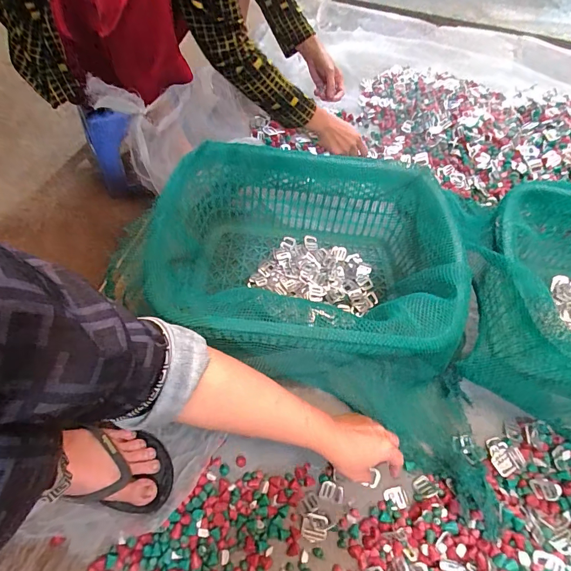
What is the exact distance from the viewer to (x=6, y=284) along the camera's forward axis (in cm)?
19.9

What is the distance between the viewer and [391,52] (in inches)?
49.23

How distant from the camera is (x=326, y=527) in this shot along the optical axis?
509 millimetres

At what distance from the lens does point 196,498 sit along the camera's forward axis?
513 mm

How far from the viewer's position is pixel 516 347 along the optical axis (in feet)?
1.82

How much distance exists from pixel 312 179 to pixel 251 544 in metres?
0.57

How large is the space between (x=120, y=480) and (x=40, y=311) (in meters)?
0.38

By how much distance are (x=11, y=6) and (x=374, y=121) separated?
0.80 meters

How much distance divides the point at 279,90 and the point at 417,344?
546 millimetres

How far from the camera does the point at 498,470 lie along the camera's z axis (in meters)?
0.56

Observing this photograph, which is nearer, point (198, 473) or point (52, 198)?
point (198, 473)

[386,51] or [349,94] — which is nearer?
[349,94]

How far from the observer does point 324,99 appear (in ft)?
3.13

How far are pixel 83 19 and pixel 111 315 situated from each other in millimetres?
516

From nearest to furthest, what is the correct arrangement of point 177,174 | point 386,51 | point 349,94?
point 177,174 < point 349,94 < point 386,51

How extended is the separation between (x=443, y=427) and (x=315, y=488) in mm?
219

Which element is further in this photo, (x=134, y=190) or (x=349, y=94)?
(x=349, y=94)

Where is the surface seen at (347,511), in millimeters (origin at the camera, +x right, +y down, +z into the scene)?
(86, 314, 528)

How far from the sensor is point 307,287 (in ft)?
2.31

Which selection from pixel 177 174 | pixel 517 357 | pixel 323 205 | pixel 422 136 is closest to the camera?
pixel 517 357

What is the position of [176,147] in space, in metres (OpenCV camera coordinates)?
(-0.213, -0.270, 0.745)

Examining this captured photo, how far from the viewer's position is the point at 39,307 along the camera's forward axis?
8.37 inches

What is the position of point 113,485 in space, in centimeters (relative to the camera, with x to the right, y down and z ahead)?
(-22.2, 25.8, 49.0)
